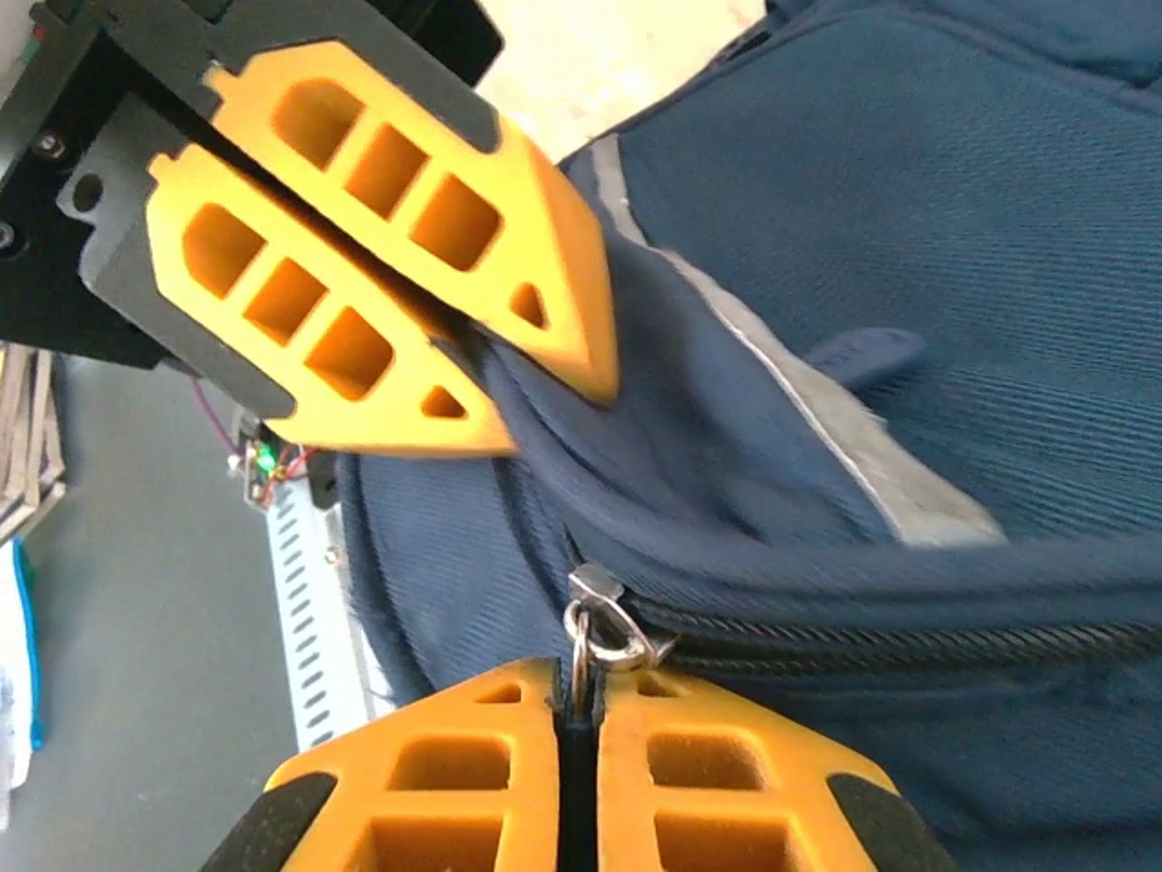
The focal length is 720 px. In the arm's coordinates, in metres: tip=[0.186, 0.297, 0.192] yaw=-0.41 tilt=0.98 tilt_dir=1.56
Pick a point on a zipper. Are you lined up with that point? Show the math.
Zipper: at (656, 631)
Spot straight below the gripper: (861, 719)
Offset right in the picture ~ 0.014 m (measured in the arm's xy plane; from this camera angle, the point appears left of the landing spot)
Offset up in the picture ~ 0.006 m
Picture right, in the arm's axes = (cos(yaw), sin(yaw)) = (cos(-0.41), sin(-0.41)) = (0.917, -0.399)
Picture up, in the arm's axes = (-sin(yaw), cos(yaw)) = (0.399, 0.917)
Move = offset right * picture right + offset up * picture up = 0.014 * (0.917, -0.399) + 0.006 * (0.399, 0.917) = (0.015, 0.000) m
Target = tip + move = (0.186, 0.297) + (0.015, 0.000) = (0.201, 0.297) m
Distance to move = sqrt(0.015**2 + 0.000**2) = 0.015 m
Lined up (within 0.02 m)? 0.015 < 0.02, so yes
